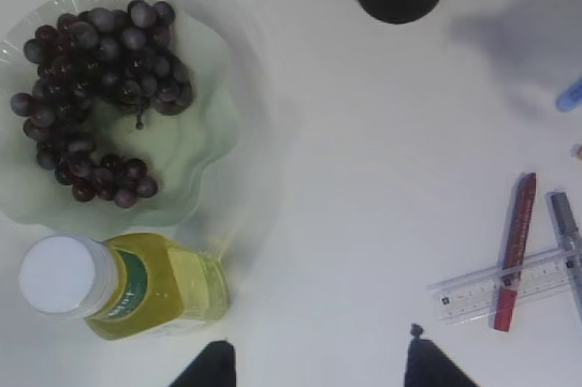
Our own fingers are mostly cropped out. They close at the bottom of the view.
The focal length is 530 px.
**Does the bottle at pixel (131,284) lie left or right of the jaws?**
Left.

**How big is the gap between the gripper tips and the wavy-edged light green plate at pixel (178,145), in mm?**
388 mm.

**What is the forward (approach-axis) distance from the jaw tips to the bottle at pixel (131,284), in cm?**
15.7 cm.

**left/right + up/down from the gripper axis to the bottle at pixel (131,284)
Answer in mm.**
100 mm left, 53 mm down.

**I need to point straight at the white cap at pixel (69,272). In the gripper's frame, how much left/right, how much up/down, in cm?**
11.7 cm left, 3.2 cm down.

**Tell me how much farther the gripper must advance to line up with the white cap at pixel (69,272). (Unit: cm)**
12.7 cm.

